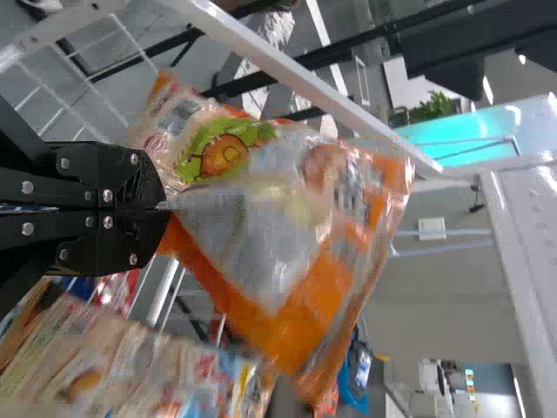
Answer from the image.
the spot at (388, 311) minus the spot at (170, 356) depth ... 52.8 inches
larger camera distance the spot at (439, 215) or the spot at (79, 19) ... the spot at (439, 215)
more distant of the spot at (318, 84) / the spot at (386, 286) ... the spot at (386, 286)
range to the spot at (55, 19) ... 10.5 inches
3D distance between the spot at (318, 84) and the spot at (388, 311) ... 59.5 inches
